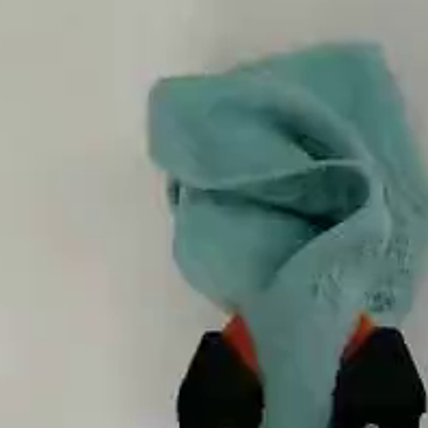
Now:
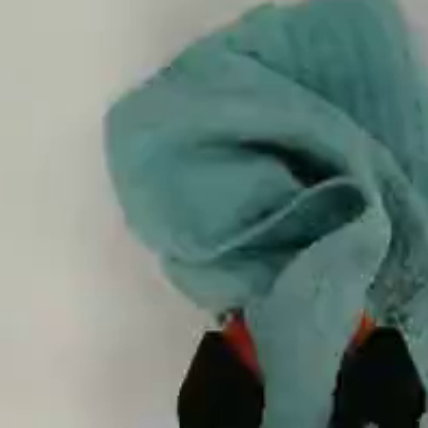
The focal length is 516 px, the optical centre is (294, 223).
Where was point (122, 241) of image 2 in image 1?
[150, 237]
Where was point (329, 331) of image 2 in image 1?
moved
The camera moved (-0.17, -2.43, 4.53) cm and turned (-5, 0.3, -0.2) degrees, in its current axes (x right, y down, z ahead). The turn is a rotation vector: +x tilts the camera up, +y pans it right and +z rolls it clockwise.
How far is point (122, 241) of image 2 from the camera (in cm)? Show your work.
Same point in image 1: (150, 237)
Lens distortion: small
With the camera's turn undone = (150, 237) rotated by (5, -0.3, 0.2) degrees = (147, 191)
Disparity in y = 191 − 241 = -50 px
Pixels from centre = 191 − 223 = -32 px
Depth = (focal length × move down − pixels from centre × move ahead) ÷ disparity = (516 × (-2.43) − (-32) × 4.53) ÷ (-50) = (-1253.88 − (-144.96)) ÷ (-50) = -1108.92 ÷ (-50) = 22.2 cm
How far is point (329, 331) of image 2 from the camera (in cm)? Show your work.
Same point in image 1: it moved, so can't triangulate
Estimated depth ≈ 13.0 cm
